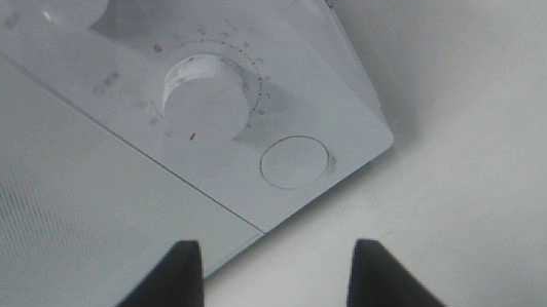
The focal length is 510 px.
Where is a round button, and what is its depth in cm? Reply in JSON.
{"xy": [294, 161], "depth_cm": 26.1}
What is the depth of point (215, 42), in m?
0.21
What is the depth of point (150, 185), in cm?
25.9
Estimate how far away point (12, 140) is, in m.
0.23
